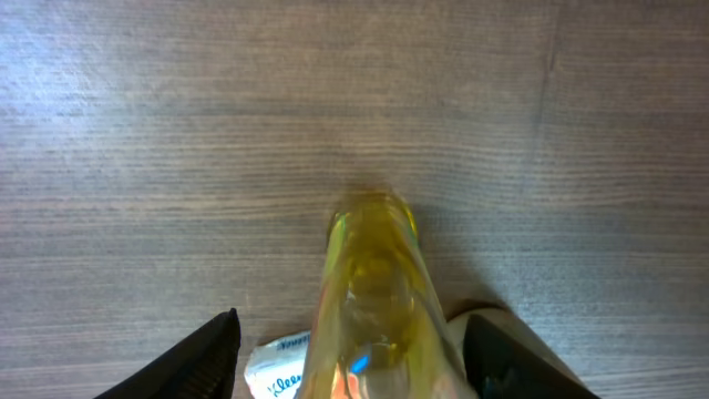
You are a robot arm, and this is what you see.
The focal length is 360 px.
(1) I need the actual distance from the spot at pixel x=170, y=339 to the spot at pixel x=127, y=141, not the on-screen one. No need to be exact.
Solution: It comes to 4 inches.
(2) What's the camera's distance to the spot at pixel x=170, y=339? No need to be exact.
Solution: The depth is 8 inches.
(3) Of the spot at pixel x=665, y=268 and the spot at pixel x=34, y=92, which is a longer way from the camera?
Solution: That's the spot at pixel x=665, y=268.
(4) Please compute the straight-line distance between the spot at pixel x=700, y=186 and the spot at pixel x=232, y=153. No need to be exact.
Solution: approx 10 inches
(5) Range to the spot at pixel x=232, y=153? No need to be exact.
Solution: Close to 7 inches.
(6) What distance is the spot at pixel x=700, y=186 from the camera at? No need to be exact.
Solution: The camera is 8 inches from the spot at pixel x=700, y=186.
(7) How much distance separates the camera from the spot at pixel x=331, y=170? No need to be exact.
Solution: 7 inches or so.
